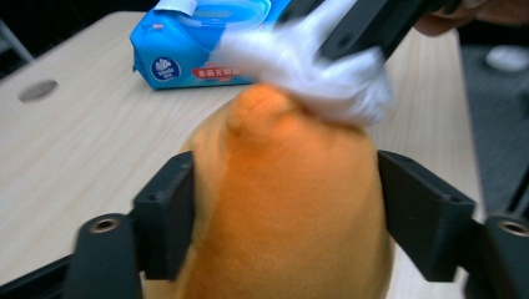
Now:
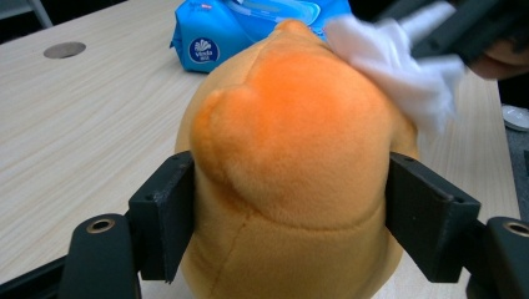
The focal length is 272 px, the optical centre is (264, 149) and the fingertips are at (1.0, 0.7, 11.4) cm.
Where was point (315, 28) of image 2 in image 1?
[266, 25]
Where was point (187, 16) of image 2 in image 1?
[142, 40]
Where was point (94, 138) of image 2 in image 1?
[77, 174]
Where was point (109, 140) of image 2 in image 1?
[91, 173]
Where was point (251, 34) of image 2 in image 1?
[205, 45]
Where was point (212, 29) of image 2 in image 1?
[168, 47]
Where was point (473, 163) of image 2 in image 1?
[435, 133]
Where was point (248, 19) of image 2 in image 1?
[200, 30]
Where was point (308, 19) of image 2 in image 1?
[259, 17]
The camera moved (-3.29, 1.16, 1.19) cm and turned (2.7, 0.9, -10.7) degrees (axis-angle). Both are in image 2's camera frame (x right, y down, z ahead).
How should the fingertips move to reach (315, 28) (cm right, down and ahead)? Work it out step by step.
In image 1: (266, 25)
Lens distortion: small
Corrected for the turn = (266, 25) rotated by (-2.7, -0.9, 10.7) degrees = (283, 42)
Disparity in x = 283 - 315 = -32 px
Pixels from centre = 283 - 264 = 19 px
Depth = (focal length * move right - pixels from centre * move ahead) / disparity = (272 * (-3.29) - 19 * 1.19) / (-32) = (-894.88 - 22.61) / (-32) = -917.49 / (-32) = 28.7 cm
Right of the camera: about 5.4 cm
Down from the camera: about -13.0 cm
Offset = (right, down, depth) - fingertips = (5.4, -13.0, 28.7) - (1.0, 0.7, 11.4) = (4.4, -13.7, 17.3) cm
Between the fingers? no
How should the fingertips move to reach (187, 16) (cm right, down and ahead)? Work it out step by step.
In image 1: (142, 40)
Lens distortion: small
Corrected for the turn = (142, 40) rotated by (-2.7, -0.9, 10.7) degrees = (160, 33)
Disparity in x = 160 - 187 = -27 px
Pixels from centre = 160 - 264 = -104 px
Depth = (focal length * move right - pixels from centre * move ahead) / disparity = (272 * (-3.29) - (-104) * 1.19) / (-27) = (-894.88 - (-123.76)) / (-27) = -771.12 / (-27) = 28.6 cm
Right of the camera: about -8.2 cm
Down from the camera: about -14.1 cm
Offset = (right, down, depth) - fingertips = (-8.2, -14.1, 28.6) - (1.0, 0.7, 11.4) = (-9.2, -14.8, 17.2) cm
Between the fingers? no
